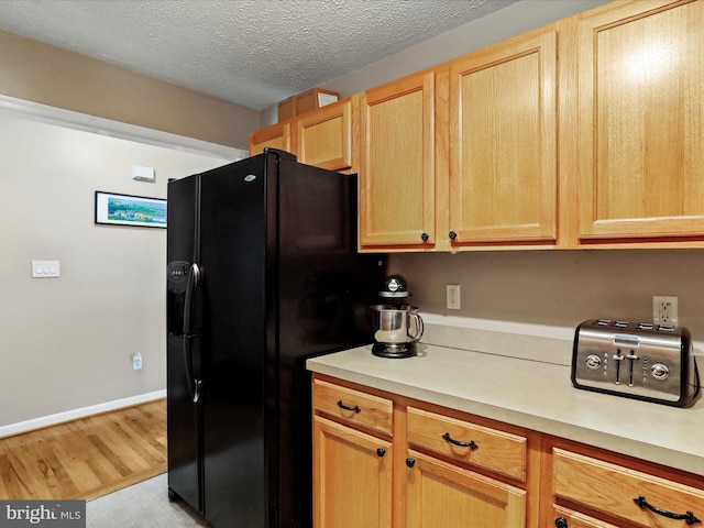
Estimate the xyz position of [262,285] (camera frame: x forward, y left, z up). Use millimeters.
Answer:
(1579, 356, -85)

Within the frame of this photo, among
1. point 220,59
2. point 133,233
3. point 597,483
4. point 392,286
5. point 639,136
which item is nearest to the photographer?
point 597,483

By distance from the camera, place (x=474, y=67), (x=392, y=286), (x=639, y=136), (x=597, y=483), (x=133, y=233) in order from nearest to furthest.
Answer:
(x=597, y=483) → (x=639, y=136) → (x=474, y=67) → (x=392, y=286) → (x=133, y=233)

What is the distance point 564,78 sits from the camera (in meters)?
1.33

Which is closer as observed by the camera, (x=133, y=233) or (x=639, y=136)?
(x=639, y=136)

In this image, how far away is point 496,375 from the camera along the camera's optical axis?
1478mm

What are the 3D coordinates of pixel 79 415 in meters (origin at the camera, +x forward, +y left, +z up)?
(3.26, 2.23, -1.24)

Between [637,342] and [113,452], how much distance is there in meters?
3.08

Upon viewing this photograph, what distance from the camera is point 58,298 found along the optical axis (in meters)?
3.16

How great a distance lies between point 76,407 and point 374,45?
3520 mm

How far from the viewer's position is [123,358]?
3.52 m

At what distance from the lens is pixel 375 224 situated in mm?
1873

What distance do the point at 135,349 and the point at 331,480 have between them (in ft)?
8.92

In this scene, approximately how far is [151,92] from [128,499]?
2.38 meters

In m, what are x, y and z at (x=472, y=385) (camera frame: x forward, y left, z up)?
(1.36, -0.41, -0.42)

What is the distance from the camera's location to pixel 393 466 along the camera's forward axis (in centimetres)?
144

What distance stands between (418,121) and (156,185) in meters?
2.95

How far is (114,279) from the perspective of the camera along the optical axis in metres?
3.47

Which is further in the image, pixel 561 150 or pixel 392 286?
pixel 392 286

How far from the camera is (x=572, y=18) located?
1313 mm

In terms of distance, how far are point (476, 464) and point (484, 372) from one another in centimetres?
38

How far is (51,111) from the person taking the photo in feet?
6.90

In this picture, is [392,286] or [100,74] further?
[100,74]
